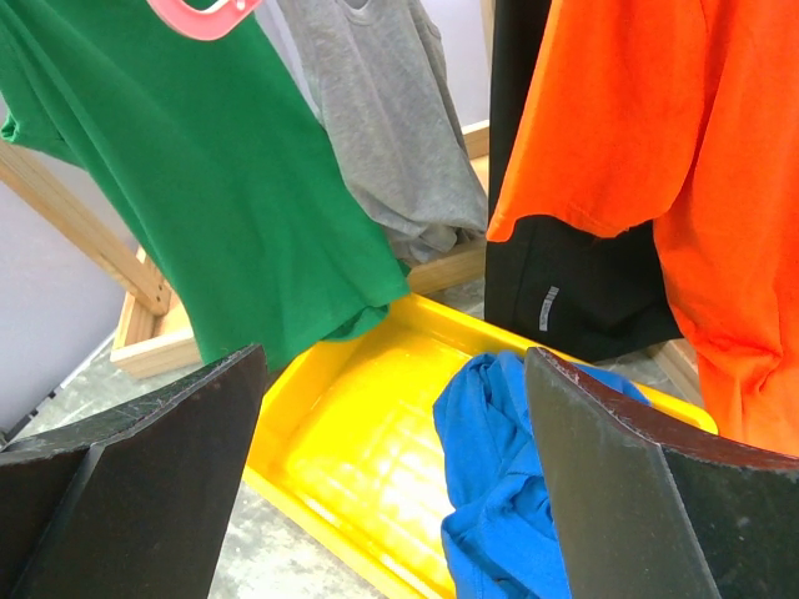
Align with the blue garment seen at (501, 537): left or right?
right
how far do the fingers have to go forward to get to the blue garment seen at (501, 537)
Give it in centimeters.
2.1
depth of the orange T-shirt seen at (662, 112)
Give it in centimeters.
29.7
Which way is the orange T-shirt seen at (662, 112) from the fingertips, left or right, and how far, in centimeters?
right 15.8
